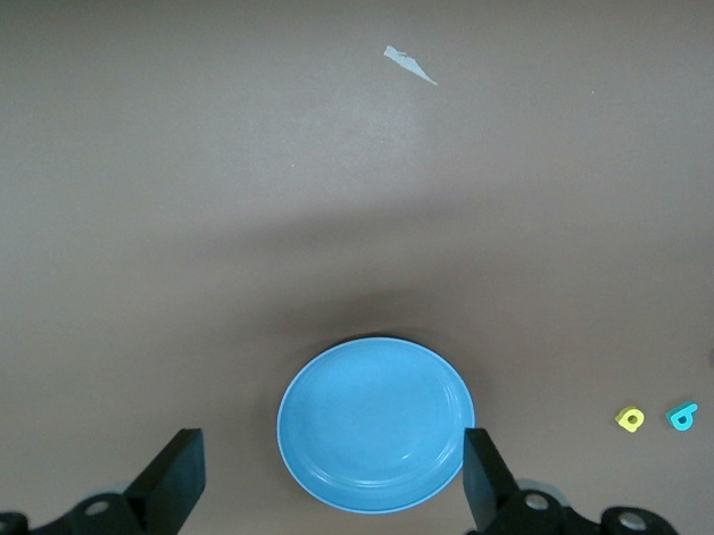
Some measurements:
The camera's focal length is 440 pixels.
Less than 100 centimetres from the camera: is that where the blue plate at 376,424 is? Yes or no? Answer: Yes
